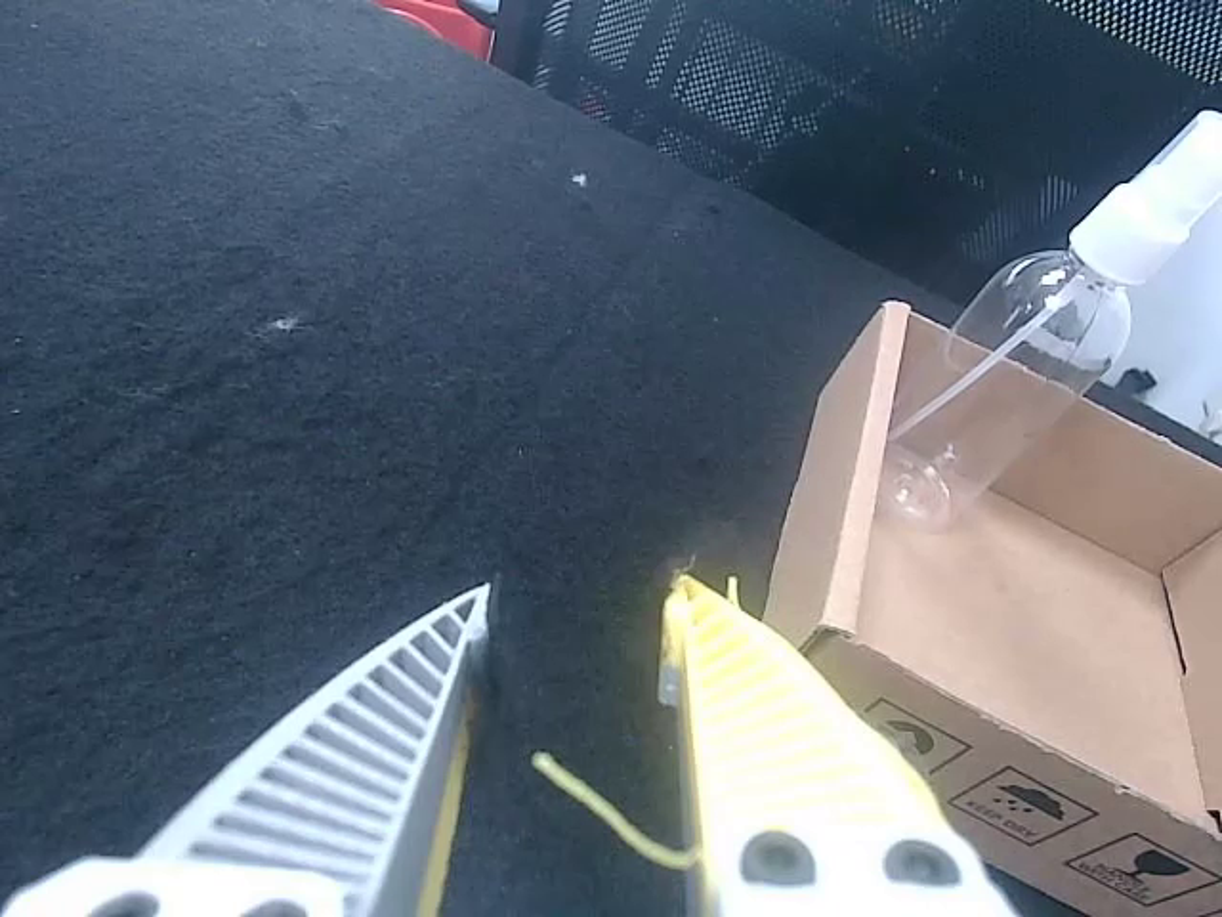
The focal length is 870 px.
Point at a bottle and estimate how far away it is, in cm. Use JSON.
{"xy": [1041, 333], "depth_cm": 23.8}
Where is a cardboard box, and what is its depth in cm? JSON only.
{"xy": [1033, 644], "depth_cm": 26.7}
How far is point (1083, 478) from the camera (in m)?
0.297
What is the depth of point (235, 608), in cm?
19.3
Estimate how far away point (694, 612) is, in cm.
12.6
